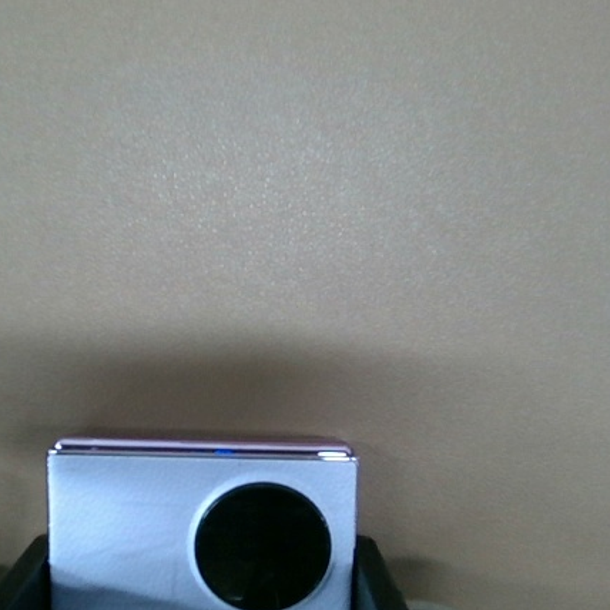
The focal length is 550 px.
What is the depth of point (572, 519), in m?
0.144
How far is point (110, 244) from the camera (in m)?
0.139
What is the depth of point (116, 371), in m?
0.142
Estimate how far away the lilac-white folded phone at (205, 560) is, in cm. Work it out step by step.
Real size ≈ 7.2 cm
Edges: (50, 560), (352, 560)
Size in the image = 352 - 50 = 302 px
Depth = focal length * real size / size in the image = 550 * 7.2 / 302 = 13.1 cm
